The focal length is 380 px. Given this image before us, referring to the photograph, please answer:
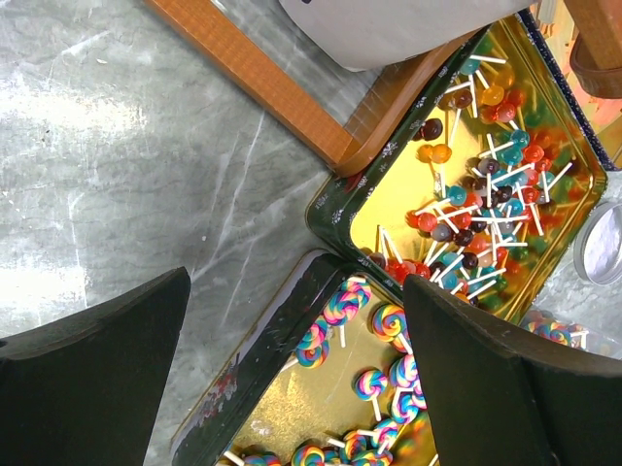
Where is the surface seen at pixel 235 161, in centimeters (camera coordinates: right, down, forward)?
(-4.4, -4.4, 22.5)

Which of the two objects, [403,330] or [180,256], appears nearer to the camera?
[180,256]

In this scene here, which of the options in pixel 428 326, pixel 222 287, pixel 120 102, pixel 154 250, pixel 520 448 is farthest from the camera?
pixel 222 287

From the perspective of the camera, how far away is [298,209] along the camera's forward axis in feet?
0.81

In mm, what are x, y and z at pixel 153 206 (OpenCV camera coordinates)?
(-87, -16, 211)

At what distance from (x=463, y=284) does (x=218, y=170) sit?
0.20 metres

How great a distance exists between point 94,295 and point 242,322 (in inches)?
3.44

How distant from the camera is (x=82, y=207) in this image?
0.645ft

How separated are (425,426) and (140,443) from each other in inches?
10.75

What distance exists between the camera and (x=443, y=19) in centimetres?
14.9

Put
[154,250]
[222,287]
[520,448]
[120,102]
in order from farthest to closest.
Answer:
[222,287], [154,250], [120,102], [520,448]

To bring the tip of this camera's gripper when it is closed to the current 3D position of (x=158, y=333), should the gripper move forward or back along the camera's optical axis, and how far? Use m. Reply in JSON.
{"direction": "back", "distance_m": 0.029}

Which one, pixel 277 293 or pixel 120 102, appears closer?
pixel 120 102

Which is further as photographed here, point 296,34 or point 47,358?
point 296,34

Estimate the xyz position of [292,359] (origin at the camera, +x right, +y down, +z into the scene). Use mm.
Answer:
(-12, 85, 259)

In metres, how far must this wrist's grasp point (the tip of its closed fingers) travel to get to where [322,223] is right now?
0.08

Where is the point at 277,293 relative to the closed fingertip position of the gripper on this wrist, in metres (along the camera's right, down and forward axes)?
(-0.015, 0.021, 0.102)

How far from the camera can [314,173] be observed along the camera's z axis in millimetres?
246

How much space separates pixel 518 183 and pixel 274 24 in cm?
21.8

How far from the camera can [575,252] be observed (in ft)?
1.23

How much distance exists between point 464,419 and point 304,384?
7.72 inches

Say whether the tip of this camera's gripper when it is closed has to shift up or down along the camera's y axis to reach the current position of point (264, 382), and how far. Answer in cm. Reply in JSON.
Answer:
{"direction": "down", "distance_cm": 6.1}

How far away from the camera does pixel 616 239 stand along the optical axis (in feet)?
1.31

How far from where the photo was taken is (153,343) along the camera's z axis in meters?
0.12

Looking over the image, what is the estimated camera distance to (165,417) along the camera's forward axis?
0.24 m

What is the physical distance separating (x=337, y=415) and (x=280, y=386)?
0.06m

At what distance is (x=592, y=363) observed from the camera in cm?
6.5
